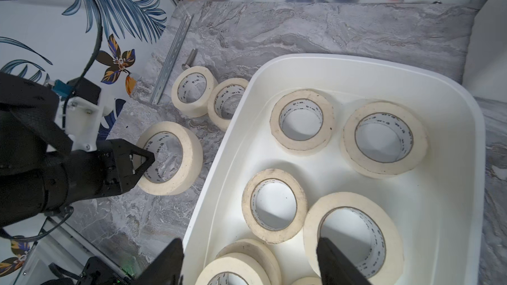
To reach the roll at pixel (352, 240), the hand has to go right.
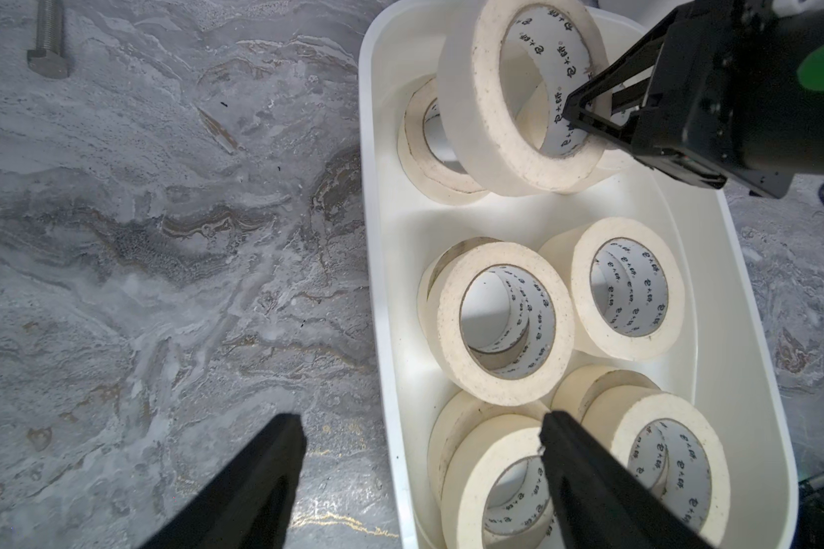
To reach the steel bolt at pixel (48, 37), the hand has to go left.
